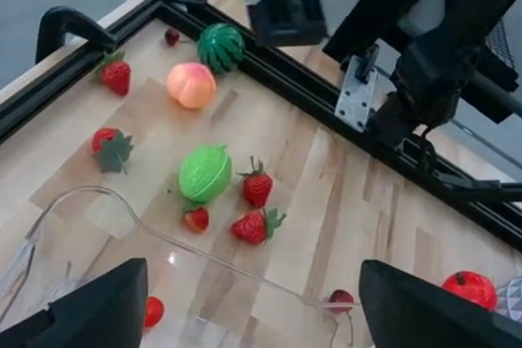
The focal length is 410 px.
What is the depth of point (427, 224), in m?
0.55
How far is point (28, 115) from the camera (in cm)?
38.4
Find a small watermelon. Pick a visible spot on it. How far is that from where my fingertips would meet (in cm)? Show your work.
Where the fingertips would meet: pixel (256, 277), depth ≈ 11.0 cm
Small watermelon: pixel (222, 49), depth ≈ 51.0 cm
Ahead = object depth - fingertip depth = 51.0 - 11.0 = 40.0 cm
Right of the fingertips ≈ -0.6 cm
Down from the fingertips ≈ -21.6 cm
Total distance = √(ahead² + right² + down²) = √(40.0² + (-0.6)² + (-21.6)²) = 45.5 cm
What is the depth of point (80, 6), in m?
1.81
